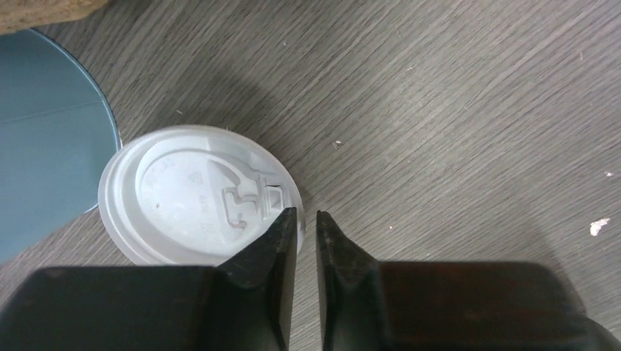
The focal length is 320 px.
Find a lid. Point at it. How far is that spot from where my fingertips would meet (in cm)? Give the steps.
Where the fingertips would meet: at (305, 215), depth ≈ 14.9 cm
Lid: at (197, 189), depth ≈ 14.5 cm
Ahead = object depth - fingertip depth = 14.5 - 14.9 = -0.4 cm
Right of the fingertips ≈ -4.9 cm
Down from the fingertips ≈ -1.2 cm
Straight-line distance = √(ahead² + right² + down²) = √((-0.4)² + (-4.9)² + (-1.2)²) = 5.1 cm
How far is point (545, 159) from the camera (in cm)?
14.1
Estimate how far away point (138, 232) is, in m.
0.15
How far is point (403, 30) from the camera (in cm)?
12.9
